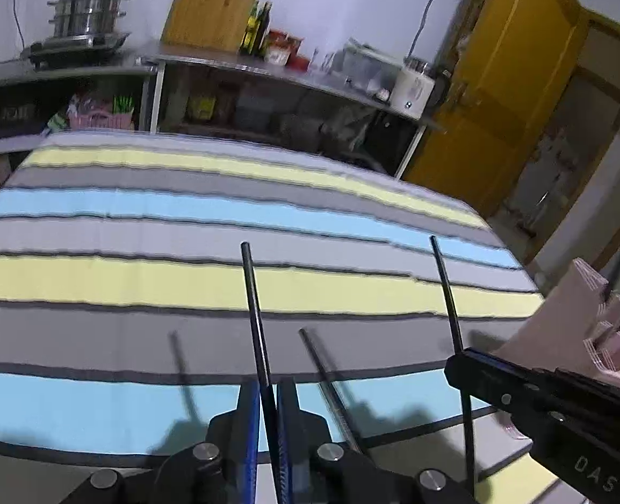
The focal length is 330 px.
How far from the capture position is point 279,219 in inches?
13.17

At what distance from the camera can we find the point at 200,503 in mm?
56

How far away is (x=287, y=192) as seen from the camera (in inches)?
15.11

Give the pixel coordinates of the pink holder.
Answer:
(591, 334)

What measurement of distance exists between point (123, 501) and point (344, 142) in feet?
5.323

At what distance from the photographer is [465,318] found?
32.6cm

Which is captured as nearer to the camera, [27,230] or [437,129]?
[27,230]

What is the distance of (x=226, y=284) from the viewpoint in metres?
0.245

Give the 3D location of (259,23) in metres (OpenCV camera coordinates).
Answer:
(-0.174, -0.977, 1.142)

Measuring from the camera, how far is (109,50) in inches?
29.10

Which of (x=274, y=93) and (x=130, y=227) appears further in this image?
(x=274, y=93)

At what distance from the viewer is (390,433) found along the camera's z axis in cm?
19.5

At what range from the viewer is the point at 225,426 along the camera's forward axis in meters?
0.084

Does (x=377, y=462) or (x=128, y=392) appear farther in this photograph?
(x=377, y=462)

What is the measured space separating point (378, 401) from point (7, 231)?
1.104ft

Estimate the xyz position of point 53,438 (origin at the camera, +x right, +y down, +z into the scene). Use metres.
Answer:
(-0.135, 0.095, 0.115)

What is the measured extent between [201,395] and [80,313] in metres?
0.100

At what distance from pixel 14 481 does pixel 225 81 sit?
140.8 cm
